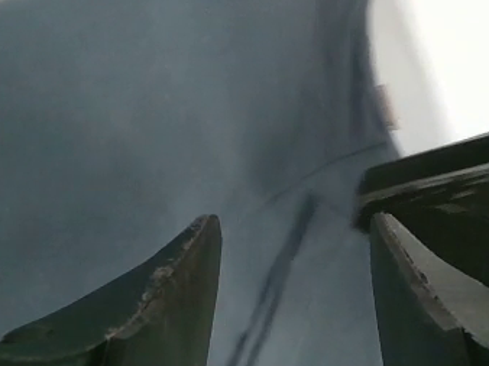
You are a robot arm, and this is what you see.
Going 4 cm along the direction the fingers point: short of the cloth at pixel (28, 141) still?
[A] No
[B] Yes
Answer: [A]
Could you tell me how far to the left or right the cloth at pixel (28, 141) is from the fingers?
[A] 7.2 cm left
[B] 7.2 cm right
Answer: [A]
